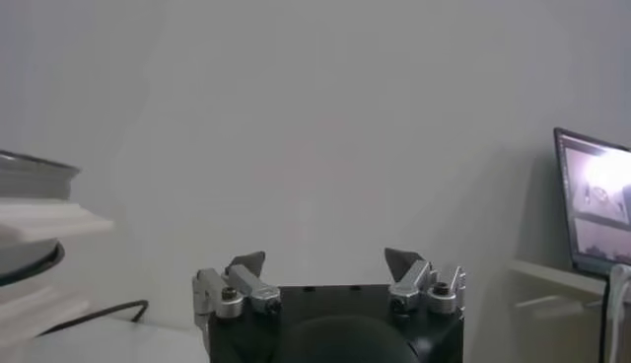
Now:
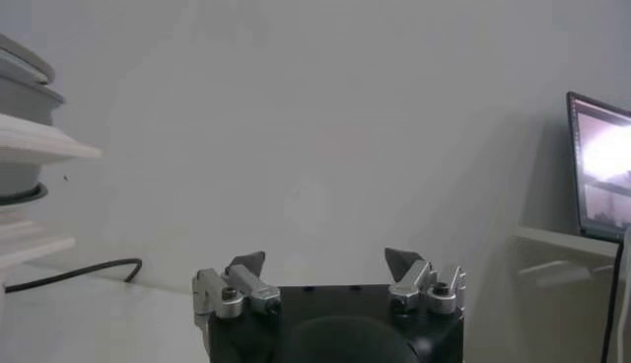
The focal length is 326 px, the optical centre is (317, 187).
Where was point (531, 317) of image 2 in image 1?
[531, 349]
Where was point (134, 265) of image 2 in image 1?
[140, 307]
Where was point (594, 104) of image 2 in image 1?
[580, 138]
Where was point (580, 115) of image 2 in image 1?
[567, 150]
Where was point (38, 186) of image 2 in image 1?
[57, 247]
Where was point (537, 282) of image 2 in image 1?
[534, 315]
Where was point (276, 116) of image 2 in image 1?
[276, 159]
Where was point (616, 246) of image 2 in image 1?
[604, 284]
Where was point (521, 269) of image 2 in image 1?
[518, 301]
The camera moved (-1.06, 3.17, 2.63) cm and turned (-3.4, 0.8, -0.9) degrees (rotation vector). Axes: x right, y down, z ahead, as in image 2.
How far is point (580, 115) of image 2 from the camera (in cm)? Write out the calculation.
Same point in image 1: (567, 150)
Lens distortion: small
Without the rotation = (567, 150) rotated by (3.4, -0.8, 0.9) degrees = (563, 135)
Shift in y = 135 - 115 = 20 px
Pixels from centre = 135 - 187 = -52 px
Depth = (focal length × move down - pixels from centre × move ahead) / shift = (326 × 3.17 - (-52) × 2.63) / 20 = (1033.42 - (-136.76)) / 20 = 1170.18 / 20 = 58.5 cm
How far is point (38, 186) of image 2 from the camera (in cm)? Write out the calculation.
Same point in image 1: (57, 247)
Lens distortion: small
Without the rotation = (57, 247) rotated by (3.4, -0.8, 0.9) degrees = (51, 224)
Shift in y = 224 - 186 = 38 px
Pixels from centre = 224 - 187 = 37 px
Depth = (focal length × move down - pixels from centre × move ahead) / shift = (326 × 3.17 - 37 × 2.63) / 38 = (1033.42 - 97.31) / 38 = 936.11 / 38 = 24.6 cm
